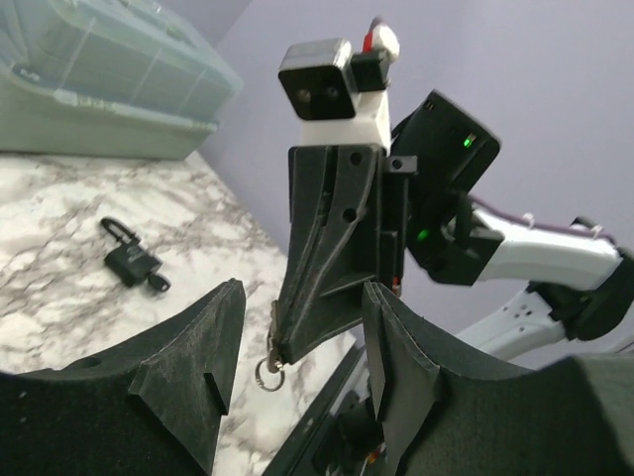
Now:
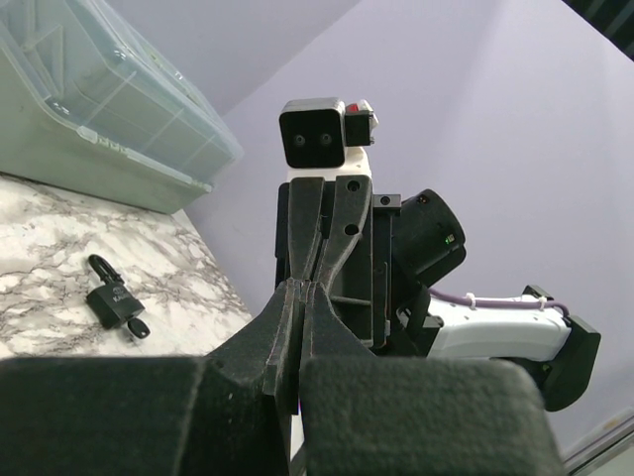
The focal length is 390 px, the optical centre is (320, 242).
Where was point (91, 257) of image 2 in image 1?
[103, 220]
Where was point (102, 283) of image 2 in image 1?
[118, 244]
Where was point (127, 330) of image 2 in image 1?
[149, 286]
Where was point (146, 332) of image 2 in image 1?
[167, 285]
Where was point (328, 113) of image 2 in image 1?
moved
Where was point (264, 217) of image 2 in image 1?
[277, 148]
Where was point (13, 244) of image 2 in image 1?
[23, 221]
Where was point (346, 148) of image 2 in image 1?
moved
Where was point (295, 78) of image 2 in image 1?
out of view
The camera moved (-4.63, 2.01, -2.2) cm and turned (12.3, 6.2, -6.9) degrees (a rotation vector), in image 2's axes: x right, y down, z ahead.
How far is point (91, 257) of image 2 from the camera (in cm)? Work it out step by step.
Same point in image 1: (103, 220)
Lens distortion: small
With the camera's turn undone = (103, 220) rotated by (-12.3, -6.2, 6.9) degrees = (42, 275)
Parallax in x = 42 − 91 = -49 px
Pixels from centre = 42 − 320 = -278 px
Depth = (focal length × move right − pixels from centre × move ahead) / parallax = (390 × (-4.63) − (-278) × (-2.2)) / (-49) = (-1805.7 − 611.6) / (-49) = -2417.3 / (-49) = 49.3 cm
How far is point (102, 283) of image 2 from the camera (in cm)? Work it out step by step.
Same point in image 1: (118, 244)
Lens distortion: small
With the camera's turn undone = (118, 244) rotated by (-12.3, -6.2, 6.9) degrees = (53, 303)
Parallax in x = 53 − 102 = -49 px
Pixels from centre = 53 − 320 = -267 px
Depth = (focal length × move right − pixels from centre × move ahead) / parallax = (390 × (-4.63) − (-267) × (-2.2)) / (-49) = (-1805.7 − 587.4) / (-49) = -2393.1 / (-49) = 48.8 cm
